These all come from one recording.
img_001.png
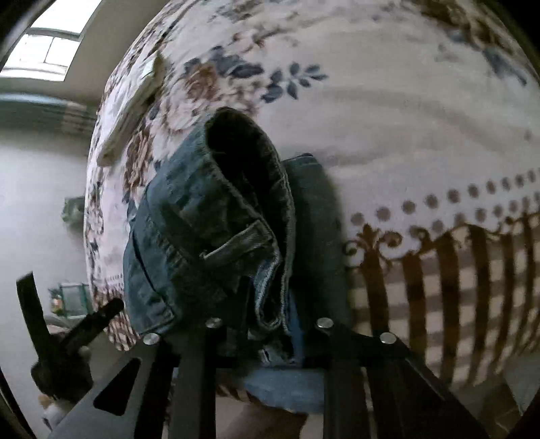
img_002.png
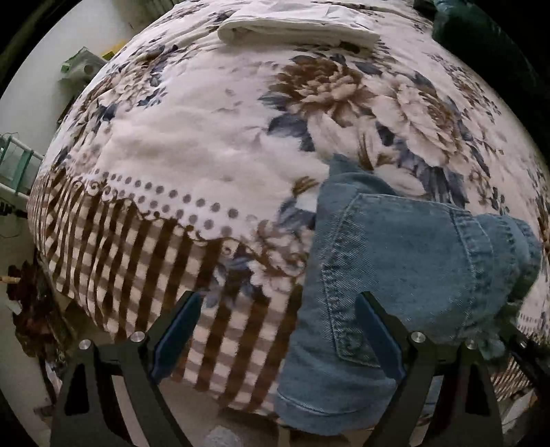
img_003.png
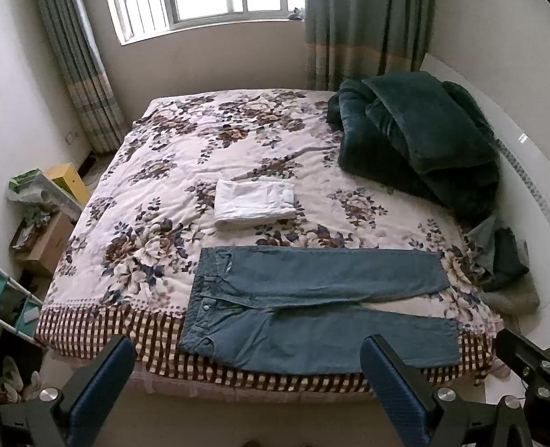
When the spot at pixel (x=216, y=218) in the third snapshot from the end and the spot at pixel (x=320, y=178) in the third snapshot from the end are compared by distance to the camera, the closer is the spot at pixel (x=216, y=218) in the third snapshot from the end.
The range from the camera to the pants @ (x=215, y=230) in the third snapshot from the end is 10 centimetres.
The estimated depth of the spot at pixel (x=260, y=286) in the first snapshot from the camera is 10 centimetres.
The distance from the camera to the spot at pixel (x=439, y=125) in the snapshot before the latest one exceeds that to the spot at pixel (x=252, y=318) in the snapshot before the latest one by 3 centimetres.
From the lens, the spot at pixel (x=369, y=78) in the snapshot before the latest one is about 24 centimetres away.
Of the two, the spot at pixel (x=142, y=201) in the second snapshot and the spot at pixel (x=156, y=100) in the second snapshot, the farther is the spot at pixel (x=156, y=100) in the second snapshot.
